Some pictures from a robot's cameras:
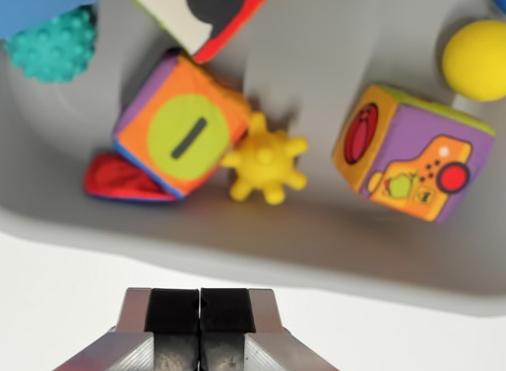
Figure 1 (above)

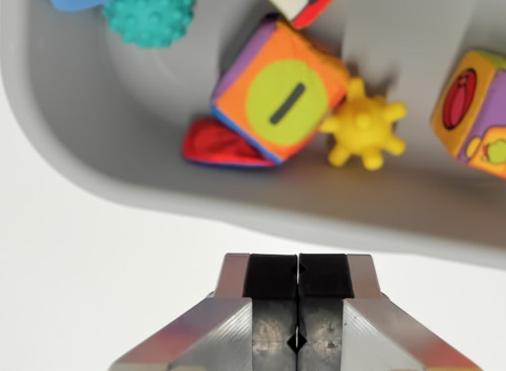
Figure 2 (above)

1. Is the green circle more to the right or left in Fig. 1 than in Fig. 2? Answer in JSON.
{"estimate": "left"}
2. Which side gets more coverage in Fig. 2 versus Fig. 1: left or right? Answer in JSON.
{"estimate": "left"}
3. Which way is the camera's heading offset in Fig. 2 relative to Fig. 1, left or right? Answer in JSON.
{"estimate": "left"}
